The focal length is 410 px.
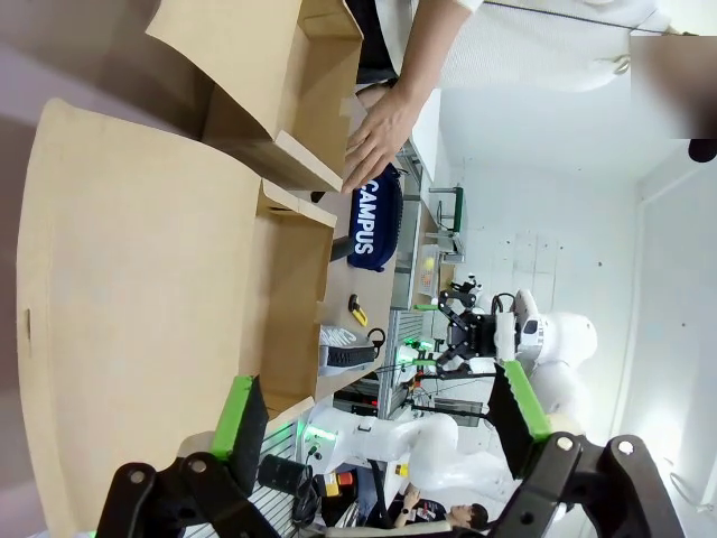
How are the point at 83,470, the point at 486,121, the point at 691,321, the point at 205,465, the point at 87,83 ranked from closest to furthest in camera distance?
1. the point at 205,465
2. the point at 83,470
3. the point at 87,83
4. the point at 691,321
5. the point at 486,121

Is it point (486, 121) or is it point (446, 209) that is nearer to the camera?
point (446, 209)

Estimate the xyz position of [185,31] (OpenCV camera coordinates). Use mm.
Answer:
(-93, -131, 177)

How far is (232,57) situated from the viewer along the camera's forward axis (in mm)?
238

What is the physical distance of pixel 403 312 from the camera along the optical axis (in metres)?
2.10

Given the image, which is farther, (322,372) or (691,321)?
(691,321)

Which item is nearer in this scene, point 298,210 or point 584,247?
point 298,210

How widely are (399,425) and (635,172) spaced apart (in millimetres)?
3147

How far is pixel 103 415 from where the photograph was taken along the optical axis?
19.0 centimetres

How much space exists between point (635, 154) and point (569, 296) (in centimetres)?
131.0

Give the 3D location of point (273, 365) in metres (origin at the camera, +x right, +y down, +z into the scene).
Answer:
(-0.113, 0.121, 0.524)

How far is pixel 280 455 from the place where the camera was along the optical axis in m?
0.90

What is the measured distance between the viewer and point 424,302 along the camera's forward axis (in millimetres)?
2244

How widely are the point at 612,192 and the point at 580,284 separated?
0.89 meters

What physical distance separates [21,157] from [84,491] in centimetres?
21.2

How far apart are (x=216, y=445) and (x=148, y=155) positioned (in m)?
0.19

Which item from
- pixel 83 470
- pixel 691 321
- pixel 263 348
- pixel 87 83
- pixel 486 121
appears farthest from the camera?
pixel 486 121

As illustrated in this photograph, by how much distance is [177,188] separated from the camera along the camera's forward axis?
24.0cm

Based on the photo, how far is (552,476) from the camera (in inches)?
3.10

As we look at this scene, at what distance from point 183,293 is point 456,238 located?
7.128 ft

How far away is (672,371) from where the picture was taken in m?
2.11

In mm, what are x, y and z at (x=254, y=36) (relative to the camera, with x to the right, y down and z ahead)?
(-79, -182, 266)

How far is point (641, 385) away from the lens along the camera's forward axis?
2.53m
